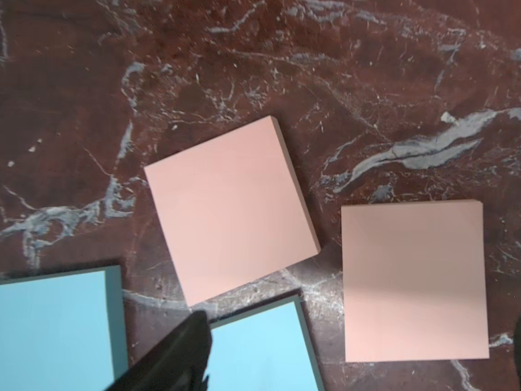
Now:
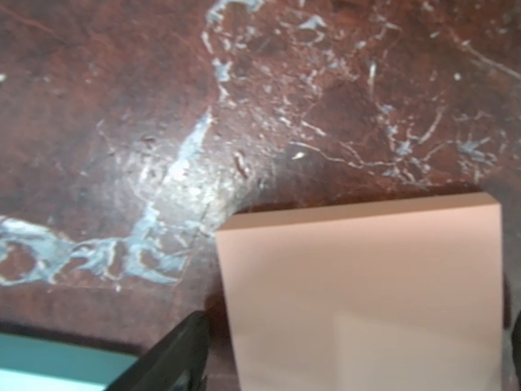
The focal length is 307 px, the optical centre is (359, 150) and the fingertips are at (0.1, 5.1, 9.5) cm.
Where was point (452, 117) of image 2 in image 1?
[239, 83]
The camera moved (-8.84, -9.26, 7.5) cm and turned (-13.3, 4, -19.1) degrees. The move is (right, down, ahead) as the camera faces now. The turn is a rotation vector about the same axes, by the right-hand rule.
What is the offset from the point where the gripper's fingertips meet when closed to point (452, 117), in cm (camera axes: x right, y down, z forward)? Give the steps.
In image 1: (239, 83)
Lens distortion: small
Without the rotation = (239, 83) rotated by (13.3, -4, 19.1) degrees = (246, -45)
Disparity in x = 246 - 452 = -206 px
Pixels from centre = 246 - 359 = -113 px
Depth = (focal length × move right - pixels from centre × move ahead) / disparity = (307 × (-8.84) - (-113) × 7.5) / (-206) = (-2713.88 - (-847.5)) / (-206) = -1866.38 / (-206) = 9.1 cm
Right of the camera = (x - centre x) × depth / focal length = (452 - 359) × 9.1 / 307 = 2.8 cm
Down from the camera = (y - centre y) × depth / focal length = (117 - 150) × 9.1 / 307 = -1.0 cm
Offset = (right, down, depth) - fingertips = (2.8, -1.0, 9.1) - (0.1, 5.1, 9.5) = (2.7, -6.1, -0.4) cm
Between the fingers? no
